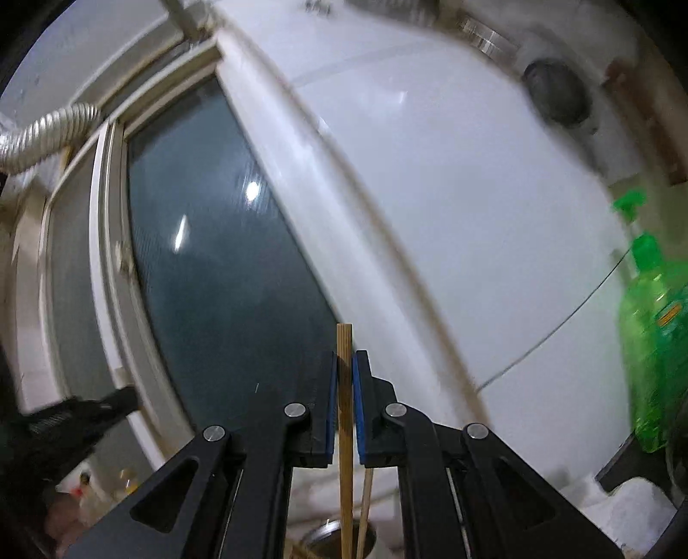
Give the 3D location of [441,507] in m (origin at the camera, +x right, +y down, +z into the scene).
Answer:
(0.022, 0.050, 0.042)

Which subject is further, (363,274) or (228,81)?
(228,81)

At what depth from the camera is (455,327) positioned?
177 mm

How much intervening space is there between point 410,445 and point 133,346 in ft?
1.471

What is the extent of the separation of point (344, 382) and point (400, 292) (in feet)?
0.593

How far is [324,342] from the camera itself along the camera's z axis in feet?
1.213

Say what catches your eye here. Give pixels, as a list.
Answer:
- green bottle [653,327]
- metal holder [339,539]

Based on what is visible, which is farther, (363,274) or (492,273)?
(363,274)

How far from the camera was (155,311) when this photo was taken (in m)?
0.403

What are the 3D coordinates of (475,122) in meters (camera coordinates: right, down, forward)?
(0.129, -0.166, 0.200)

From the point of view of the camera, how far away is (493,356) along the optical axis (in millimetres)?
170

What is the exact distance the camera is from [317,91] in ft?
0.733

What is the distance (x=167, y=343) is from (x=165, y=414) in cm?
13.1

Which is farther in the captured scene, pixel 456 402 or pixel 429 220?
pixel 456 402

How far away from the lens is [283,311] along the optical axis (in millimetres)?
381

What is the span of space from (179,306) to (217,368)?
0.430 ft

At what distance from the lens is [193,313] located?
1.294 ft

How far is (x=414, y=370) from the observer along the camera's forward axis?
0.897 ft
